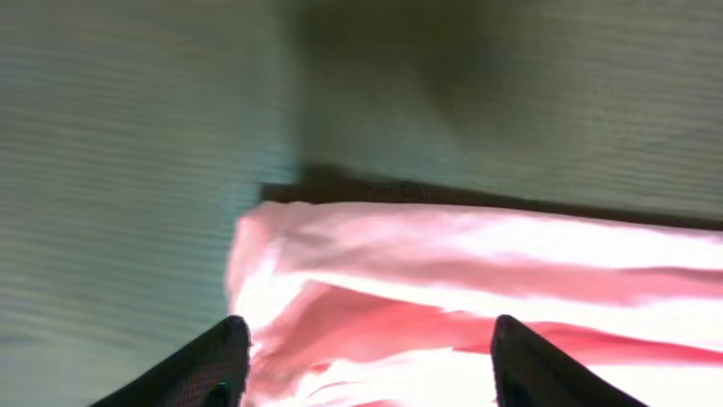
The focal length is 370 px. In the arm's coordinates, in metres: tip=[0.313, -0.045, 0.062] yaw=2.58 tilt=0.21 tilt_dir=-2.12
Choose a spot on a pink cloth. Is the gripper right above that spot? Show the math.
Pink cloth: pixel (373, 286)
Where the gripper would land: (362, 252)
Offset right in the image: about 0.005 m
Offset up in the image: about -0.015 m
Image right, in the arm's axes = (cos(yaw), sin(yaw)) = (cos(2.58), sin(2.58)) = (-0.846, 0.533)
Image up, in the arm's axes = (-sin(yaw), cos(yaw)) = (-0.533, -0.846)
Move = offset right * image right + offset up * image up = 0.005 * (-0.846, 0.533) + (-0.015) * (-0.533, -0.846) = (0.004, 0.015) m
Goal = tip + move = (0.313, -0.045) + (0.004, 0.015) = (0.317, -0.030) m
Length of the move = sqrt(0.004^2 + 0.015^2) = 0.016 m
Lined up (within 0.02 m)? 0.016 < 0.02, so yes
